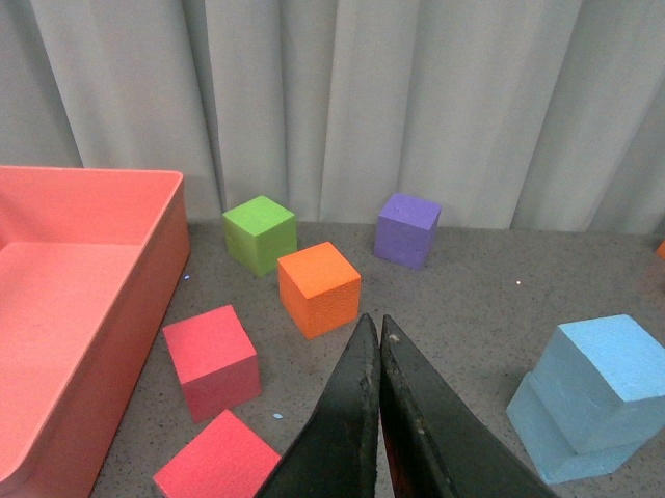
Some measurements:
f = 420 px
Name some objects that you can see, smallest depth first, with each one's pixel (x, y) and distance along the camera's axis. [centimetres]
1. light blue cube: [595, 393]; 24.9 cm
2. red cube: [227, 459]; 25.3 cm
3. red cube: [215, 361]; 31.2 cm
4. orange cube: [319, 288]; 38.0 cm
5. green cube: [259, 231]; 44.6 cm
6. purple cube: [406, 225]; 47.2 cm
7. gray curtain: [530, 114]; 47.6 cm
8. pink plastic bin: [91, 260]; 48.7 cm

